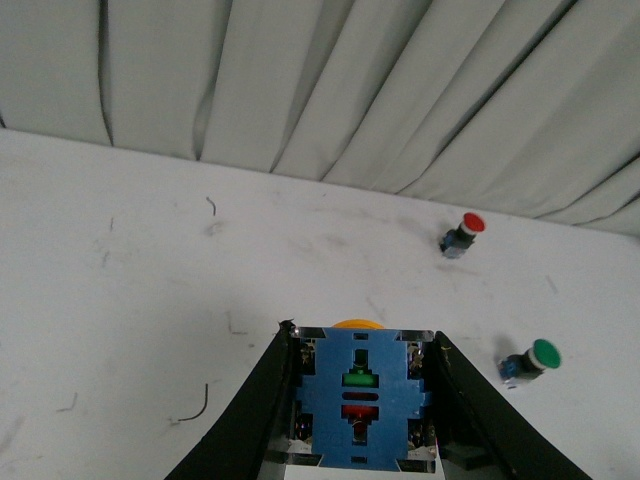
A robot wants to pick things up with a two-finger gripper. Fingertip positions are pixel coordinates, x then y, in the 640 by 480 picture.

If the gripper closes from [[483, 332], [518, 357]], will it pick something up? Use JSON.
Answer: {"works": false, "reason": "finger_hits_object"}

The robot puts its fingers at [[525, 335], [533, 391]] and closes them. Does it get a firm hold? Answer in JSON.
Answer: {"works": true}

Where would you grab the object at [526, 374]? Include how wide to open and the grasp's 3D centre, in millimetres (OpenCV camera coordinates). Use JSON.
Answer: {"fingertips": [[515, 342], [547, 384]], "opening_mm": 58, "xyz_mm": [261, 147, 491]}

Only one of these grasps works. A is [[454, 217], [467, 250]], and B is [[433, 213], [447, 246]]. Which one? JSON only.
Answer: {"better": "A", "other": "misses"}

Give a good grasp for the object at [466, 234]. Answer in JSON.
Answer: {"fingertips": [[449, 222], [478, 245]]}

